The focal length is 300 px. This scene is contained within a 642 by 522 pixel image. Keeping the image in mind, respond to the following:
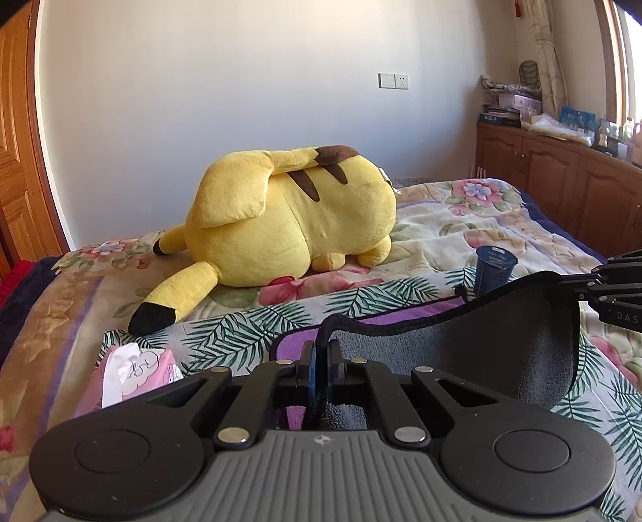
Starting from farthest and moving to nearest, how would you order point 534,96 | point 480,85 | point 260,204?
point 480,85 → point 534,96 → point 260,204

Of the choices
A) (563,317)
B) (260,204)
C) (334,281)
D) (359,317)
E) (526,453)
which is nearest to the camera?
(526,453)

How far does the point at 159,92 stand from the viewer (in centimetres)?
106.3

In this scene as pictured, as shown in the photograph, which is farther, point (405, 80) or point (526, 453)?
point (405, 80)

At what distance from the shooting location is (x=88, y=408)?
196mm

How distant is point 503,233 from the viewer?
0.640 metres

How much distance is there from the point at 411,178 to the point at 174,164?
1297mm

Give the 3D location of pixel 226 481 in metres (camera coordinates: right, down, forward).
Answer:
(-0.018, 0.038, 0.044)

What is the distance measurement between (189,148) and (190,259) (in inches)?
38.29

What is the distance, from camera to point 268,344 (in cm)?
36.1

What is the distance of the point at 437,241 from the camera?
2.004 ft

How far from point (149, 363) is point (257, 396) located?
247mm

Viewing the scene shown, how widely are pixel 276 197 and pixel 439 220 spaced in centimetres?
43.9

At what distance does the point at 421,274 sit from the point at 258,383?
0.465 metres

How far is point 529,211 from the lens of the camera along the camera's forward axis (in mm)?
749

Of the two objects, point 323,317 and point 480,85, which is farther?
point 480,85

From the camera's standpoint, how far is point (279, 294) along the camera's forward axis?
1.576 ft

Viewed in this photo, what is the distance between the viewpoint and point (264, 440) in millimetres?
58

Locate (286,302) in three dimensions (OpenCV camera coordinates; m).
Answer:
(-0.055, 0.035, 0.430)

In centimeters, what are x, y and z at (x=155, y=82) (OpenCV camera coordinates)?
(-80.9, -93.4, 102.9)

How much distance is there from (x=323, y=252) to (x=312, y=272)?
1.66 inches

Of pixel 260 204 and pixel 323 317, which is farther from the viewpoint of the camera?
pixel 260 204

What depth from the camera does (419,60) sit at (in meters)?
1.245
